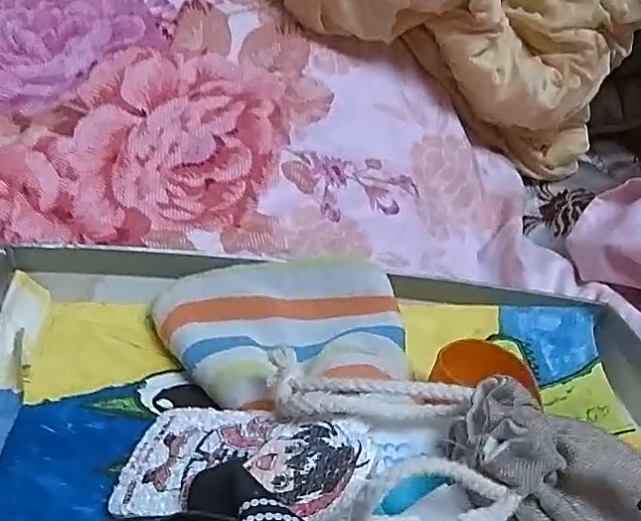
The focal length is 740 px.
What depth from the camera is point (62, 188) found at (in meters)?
0.415

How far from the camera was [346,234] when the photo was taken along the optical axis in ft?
1.526

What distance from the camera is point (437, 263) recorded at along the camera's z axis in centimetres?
48.7

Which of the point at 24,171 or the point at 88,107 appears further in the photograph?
the point at 88,107

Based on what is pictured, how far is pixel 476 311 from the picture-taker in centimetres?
41.5

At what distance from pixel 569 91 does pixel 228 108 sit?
27.6 centimetres

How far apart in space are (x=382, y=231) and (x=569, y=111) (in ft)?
0.730

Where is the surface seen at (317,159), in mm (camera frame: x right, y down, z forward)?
(-1, -68, 497)

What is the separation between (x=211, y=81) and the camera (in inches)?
19.49

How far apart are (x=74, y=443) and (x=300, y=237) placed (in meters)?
0.215

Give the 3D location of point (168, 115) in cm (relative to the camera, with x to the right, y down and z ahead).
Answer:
(-9.6, -9.5, 47.0)

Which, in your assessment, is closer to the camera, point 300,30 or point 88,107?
point 88,107

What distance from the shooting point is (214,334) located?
1.094 ft

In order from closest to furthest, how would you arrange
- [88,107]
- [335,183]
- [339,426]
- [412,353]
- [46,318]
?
[339,426] → [46,318] → [412,353] → [88,107] → [335,183]

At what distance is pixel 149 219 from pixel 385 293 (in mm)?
146

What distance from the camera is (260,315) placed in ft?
1.139

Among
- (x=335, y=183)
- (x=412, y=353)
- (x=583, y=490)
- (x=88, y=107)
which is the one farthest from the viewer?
(x=335, y=183)

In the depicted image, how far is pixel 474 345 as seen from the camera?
34.6 centimetres

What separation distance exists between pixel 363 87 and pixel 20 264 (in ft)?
1.011

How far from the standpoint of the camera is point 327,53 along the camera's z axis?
1.788ft

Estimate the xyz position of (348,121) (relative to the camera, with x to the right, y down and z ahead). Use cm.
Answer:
(2.1, -10.0, 53.3)

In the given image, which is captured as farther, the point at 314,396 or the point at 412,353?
the point at 412,353

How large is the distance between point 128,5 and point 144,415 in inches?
12.57
